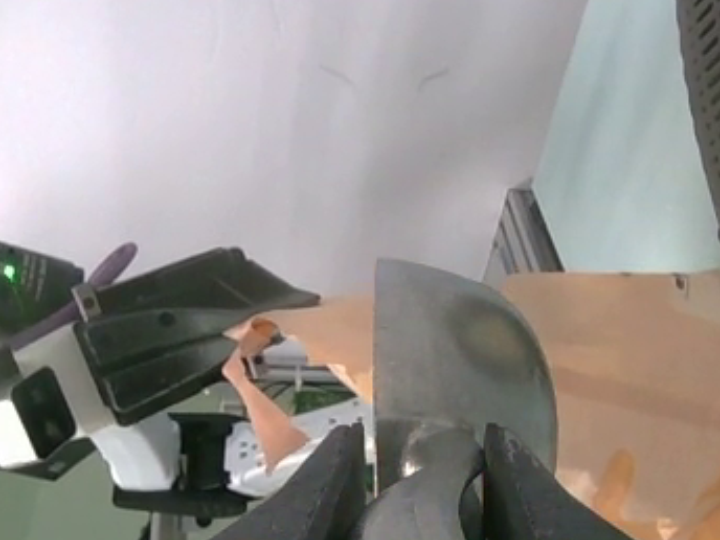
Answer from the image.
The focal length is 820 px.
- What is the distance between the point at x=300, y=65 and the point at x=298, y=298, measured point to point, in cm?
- Somewhere around 45 centimeters.
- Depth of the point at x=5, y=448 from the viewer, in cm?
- I'd estimate 43 centimeters.
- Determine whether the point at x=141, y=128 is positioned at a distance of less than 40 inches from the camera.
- Yes.
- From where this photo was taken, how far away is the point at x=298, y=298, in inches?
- Looks like 17 inches.
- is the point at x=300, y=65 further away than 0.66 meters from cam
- Yes.
